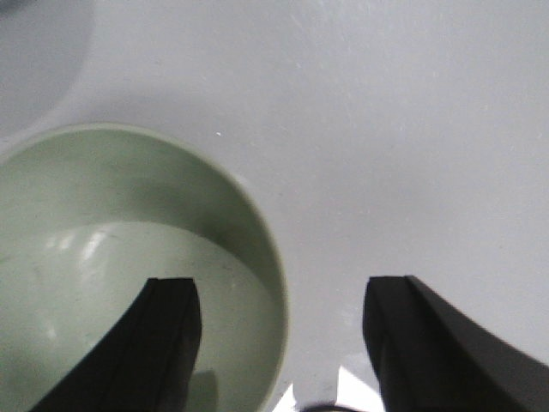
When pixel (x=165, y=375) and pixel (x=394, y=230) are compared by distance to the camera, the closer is pixel (x=165, y=375).
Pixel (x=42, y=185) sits 16.6 centimeters from the camera.
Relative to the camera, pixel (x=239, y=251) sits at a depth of 18.2 centimeters.
